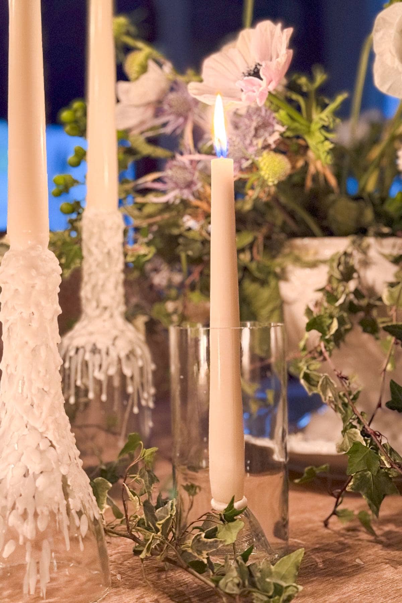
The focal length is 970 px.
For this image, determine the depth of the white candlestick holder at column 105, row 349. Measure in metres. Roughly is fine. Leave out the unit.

0.76

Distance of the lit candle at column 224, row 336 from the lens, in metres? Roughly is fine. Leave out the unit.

0.58

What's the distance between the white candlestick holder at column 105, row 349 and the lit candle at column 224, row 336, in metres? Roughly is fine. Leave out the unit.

0.20

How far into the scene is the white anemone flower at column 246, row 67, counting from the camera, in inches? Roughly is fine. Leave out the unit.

26

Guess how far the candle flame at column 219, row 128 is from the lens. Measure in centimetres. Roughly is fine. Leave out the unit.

61

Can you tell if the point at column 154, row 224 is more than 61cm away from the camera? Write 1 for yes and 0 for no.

1

